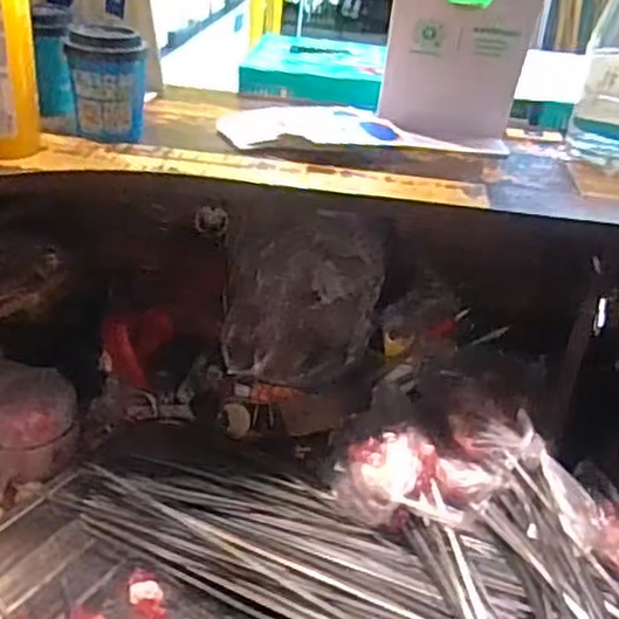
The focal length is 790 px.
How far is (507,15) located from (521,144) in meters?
0.12

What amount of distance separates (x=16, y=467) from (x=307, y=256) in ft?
0.99

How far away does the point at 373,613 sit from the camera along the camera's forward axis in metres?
0.55

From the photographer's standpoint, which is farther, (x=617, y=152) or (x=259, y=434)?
(x=259, y=434)

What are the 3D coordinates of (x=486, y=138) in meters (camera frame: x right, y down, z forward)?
(0.156, -0.151, 0.691)

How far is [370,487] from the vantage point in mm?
597

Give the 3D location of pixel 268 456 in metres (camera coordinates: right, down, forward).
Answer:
(-0.038, 0.138, 0.733)

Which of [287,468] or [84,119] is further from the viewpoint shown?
[287,468]

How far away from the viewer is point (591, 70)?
672 mm

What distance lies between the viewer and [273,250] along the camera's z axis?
0.70 m

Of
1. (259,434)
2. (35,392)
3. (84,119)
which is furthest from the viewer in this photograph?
(259,434)

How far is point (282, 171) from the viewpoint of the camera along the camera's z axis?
580mm

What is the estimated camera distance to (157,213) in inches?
30.60

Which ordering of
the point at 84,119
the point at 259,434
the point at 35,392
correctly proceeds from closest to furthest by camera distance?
the point at 84,119 < the point at 35,392 < the point at 259,434

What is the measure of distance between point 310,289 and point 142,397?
19.4cm

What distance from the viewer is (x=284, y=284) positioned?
71.4 cm

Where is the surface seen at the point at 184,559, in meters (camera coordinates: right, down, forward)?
(-0.097, 0.195, 0.611)

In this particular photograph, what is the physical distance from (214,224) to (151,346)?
14.3cm

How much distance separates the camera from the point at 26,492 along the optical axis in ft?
2.17

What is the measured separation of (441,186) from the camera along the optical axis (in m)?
0.58

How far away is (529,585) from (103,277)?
48.6cm

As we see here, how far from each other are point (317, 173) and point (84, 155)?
6.62 inches
